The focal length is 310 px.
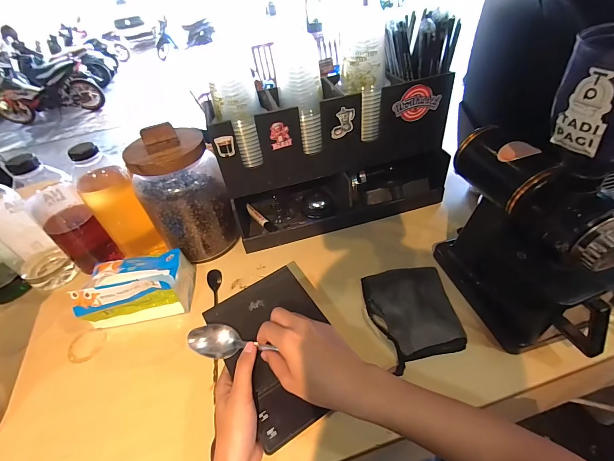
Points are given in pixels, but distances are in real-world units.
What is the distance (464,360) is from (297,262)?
0.29 metres

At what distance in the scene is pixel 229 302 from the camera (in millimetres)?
413

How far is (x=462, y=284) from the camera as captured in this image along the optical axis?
47.6cm

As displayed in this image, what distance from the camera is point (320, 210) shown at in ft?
2.03

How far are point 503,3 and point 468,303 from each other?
43.3 centimetres

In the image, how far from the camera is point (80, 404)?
0.41 metres

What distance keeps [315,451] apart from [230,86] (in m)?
0.49

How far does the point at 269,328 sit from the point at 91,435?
0.951 feet

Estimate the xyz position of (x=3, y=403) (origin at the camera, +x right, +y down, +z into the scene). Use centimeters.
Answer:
(-42.6, 24.2, 43.2)

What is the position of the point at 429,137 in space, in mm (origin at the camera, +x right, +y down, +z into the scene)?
(224, -169, 563)

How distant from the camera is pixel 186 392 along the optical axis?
1.362 feet

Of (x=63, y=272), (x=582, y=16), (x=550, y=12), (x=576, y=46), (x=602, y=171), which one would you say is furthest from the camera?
(x=63, y=272)

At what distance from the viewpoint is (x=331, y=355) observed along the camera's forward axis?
11.65 inches

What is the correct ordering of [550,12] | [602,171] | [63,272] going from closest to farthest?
[602,171] → [550,12] → [63,272]

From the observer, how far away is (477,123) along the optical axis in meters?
0.53

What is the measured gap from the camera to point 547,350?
40.7 centimetres

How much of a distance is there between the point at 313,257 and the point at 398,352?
0.22 meters

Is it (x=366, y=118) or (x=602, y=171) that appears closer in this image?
(x=602, y=171)

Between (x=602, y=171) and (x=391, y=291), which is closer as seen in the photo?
(x=602, y=171)

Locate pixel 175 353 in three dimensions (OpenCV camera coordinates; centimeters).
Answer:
(-19.4, 18.0, 45.2)

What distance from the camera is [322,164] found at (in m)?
0.55

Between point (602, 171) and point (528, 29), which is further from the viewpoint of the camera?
point (528, 29)

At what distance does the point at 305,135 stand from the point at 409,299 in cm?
31.9
